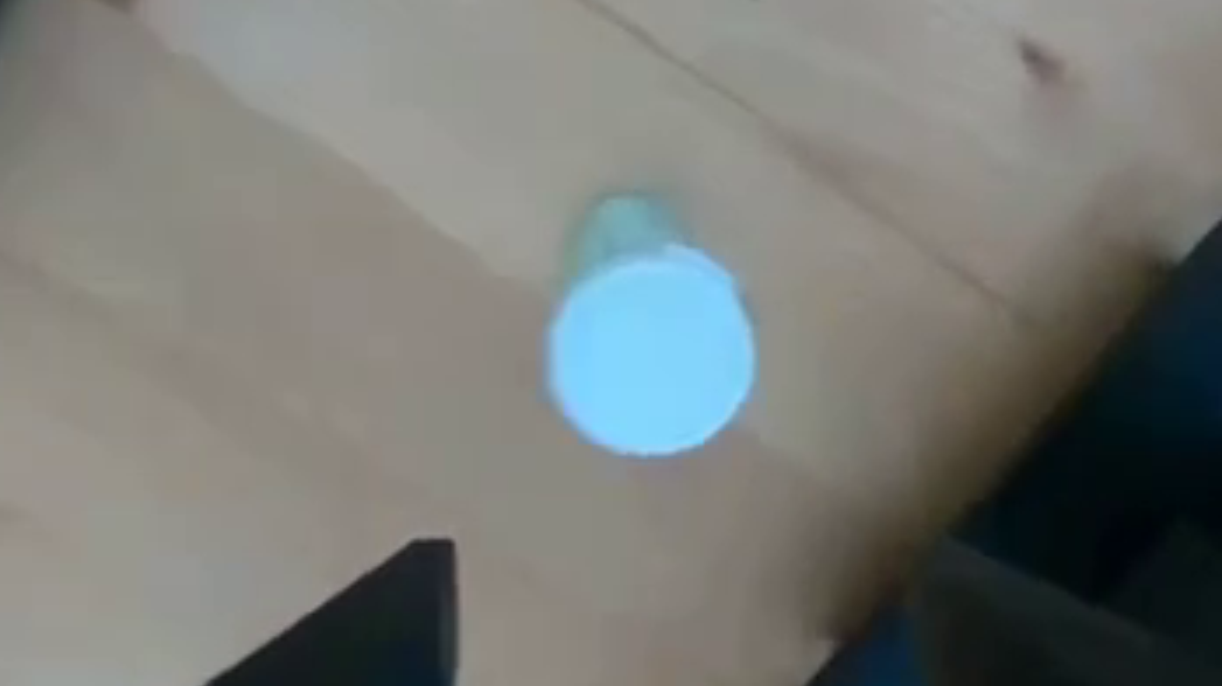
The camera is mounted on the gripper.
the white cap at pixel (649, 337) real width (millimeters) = 27
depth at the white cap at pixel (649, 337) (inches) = 6
